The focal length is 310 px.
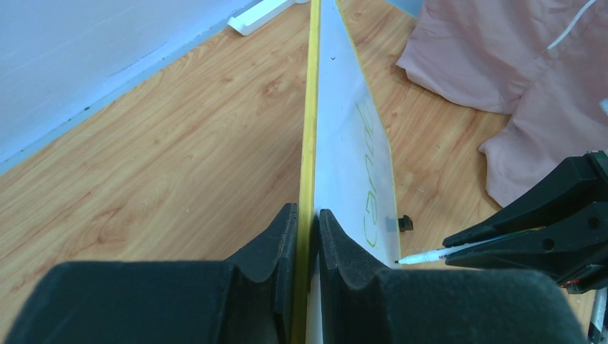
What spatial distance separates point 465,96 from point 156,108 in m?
0.511

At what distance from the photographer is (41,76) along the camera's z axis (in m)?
0.375

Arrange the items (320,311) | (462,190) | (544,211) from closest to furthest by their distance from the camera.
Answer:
(320,311)
(544,211)
(462,190)

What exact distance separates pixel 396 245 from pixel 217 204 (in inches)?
8.92

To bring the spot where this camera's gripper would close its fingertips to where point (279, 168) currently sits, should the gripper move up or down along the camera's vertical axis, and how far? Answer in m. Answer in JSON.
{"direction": "up", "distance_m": 0.028}

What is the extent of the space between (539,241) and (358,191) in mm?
130

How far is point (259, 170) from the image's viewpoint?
0.429 meters

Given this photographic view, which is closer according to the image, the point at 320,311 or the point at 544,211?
the point at 320,311

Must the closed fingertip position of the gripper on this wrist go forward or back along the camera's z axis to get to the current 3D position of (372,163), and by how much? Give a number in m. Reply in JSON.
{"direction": "forward", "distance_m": 0.156}

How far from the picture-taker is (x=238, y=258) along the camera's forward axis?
0.278ft

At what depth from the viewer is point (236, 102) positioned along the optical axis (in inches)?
18.78

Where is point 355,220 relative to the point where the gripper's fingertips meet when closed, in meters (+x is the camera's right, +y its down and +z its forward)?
(0.031, 0.012, 0.058)

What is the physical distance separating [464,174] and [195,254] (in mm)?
406

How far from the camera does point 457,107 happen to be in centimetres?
54.5

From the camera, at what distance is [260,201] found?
1.342 feet

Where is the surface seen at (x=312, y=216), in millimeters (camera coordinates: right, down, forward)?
(1, 18, 134)

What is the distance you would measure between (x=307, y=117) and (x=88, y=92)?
427mm

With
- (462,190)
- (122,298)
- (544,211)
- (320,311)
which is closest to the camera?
(122,298)

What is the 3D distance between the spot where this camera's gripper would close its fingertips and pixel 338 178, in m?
0.046

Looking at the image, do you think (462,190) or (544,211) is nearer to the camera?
(544,211)

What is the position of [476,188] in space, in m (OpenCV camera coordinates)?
(0.256, 0.020, 0.472)

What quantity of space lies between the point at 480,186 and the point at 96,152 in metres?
0.552

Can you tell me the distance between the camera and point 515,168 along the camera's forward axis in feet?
1.540

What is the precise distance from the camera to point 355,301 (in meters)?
0.045

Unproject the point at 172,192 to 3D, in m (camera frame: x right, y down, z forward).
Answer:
(-0.176, 0.022, 0.396)

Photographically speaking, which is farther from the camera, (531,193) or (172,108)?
(172,108)

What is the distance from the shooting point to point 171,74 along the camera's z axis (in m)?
0.482
